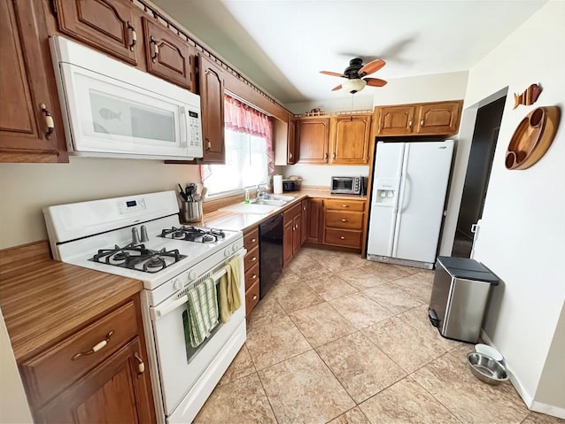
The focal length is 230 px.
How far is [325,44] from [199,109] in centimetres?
138

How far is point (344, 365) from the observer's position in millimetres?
1626

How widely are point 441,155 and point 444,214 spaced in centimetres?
76

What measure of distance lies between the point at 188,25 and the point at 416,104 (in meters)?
2.69

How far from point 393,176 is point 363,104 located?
1.46 m

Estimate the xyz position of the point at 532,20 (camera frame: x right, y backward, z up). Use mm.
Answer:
(1830, -1665, 1400)

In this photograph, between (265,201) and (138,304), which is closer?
(138,304)

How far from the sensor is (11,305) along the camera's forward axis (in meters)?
0.77

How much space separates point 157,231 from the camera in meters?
1.59

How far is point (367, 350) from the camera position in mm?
1759

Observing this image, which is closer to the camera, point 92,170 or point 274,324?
point 92,170

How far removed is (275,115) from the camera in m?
3.09

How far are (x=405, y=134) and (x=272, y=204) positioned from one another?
1977 millimetres

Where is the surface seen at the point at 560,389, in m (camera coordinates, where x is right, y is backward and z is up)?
(1.55, -1.28, -0.99)

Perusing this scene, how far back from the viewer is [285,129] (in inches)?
140

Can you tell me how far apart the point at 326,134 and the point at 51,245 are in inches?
133

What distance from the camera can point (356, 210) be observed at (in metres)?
3.40

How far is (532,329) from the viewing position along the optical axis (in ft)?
4.51

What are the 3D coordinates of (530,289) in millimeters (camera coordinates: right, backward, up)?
(1532, -1408, -480)

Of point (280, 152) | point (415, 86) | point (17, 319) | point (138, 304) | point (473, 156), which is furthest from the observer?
point (473, 156)

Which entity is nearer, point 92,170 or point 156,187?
point 92,170

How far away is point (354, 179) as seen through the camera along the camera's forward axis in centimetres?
359

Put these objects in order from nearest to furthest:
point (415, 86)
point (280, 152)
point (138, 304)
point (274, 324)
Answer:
point (138, 304) < point (274, 324) < point (415, 86) < point (280, 152)
